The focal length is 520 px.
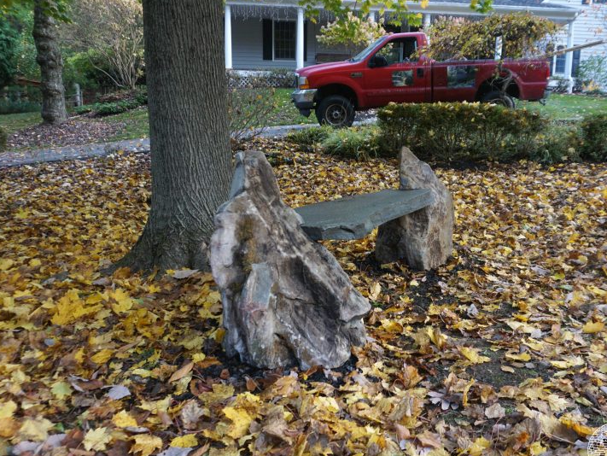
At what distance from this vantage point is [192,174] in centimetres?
421

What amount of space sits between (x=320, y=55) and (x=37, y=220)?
20.9m

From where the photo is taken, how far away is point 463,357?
10.2 feet

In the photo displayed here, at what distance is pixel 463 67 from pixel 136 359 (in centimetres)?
1043

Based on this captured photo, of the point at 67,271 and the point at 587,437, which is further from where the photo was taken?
the point at 67,271

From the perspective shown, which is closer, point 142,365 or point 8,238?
point 142,365

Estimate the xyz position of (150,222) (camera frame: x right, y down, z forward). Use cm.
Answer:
(-126, -5, 430)

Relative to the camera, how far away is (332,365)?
9.46 ft

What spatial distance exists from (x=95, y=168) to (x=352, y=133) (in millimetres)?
4489

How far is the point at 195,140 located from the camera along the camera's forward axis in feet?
13.7

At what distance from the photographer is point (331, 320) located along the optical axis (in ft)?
9.68

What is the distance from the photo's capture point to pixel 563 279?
4.39 m

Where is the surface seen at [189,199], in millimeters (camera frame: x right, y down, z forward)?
(-924, -233, 4229)

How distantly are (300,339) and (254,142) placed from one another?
287 inches

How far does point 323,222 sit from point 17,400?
6.24 ft

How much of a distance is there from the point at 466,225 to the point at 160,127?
363cm

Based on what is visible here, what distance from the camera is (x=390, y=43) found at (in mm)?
11902

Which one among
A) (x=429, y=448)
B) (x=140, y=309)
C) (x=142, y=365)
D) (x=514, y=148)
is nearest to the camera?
(x=429, y=448)

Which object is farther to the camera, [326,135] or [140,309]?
[326,135]

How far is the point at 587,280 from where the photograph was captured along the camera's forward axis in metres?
4.32

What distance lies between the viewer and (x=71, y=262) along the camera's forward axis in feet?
15.0

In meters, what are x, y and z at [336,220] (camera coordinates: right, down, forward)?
(0.21, -0.05, 3.35)

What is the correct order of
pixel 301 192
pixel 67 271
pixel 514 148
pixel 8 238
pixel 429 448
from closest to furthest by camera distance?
pixel 429 448 → pixel 67 271 → pixel 8 238 → pixel 301 192 → pixel 514 148
